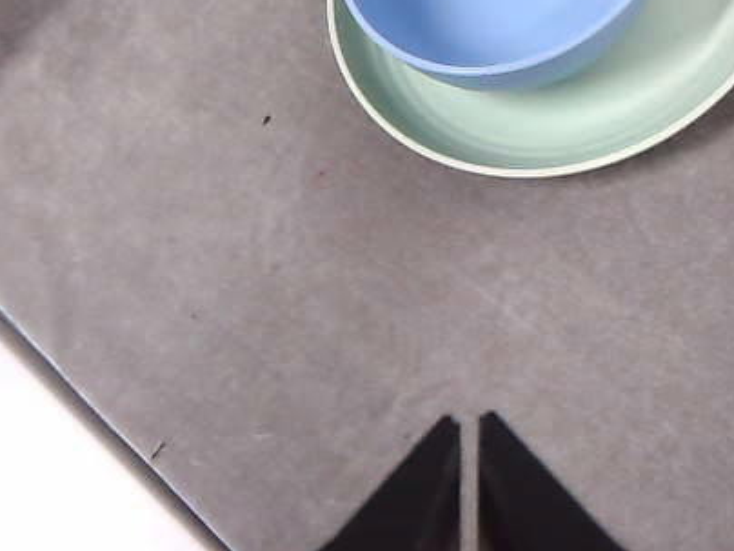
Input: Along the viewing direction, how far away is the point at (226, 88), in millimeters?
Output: 412 mm
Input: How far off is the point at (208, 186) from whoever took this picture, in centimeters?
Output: 40.0 cm
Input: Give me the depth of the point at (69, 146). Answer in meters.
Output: 0.439 m
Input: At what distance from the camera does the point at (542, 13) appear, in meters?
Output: 0.347 m
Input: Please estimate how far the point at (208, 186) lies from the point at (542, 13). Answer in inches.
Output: 6.9 in
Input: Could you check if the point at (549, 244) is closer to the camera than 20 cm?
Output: no
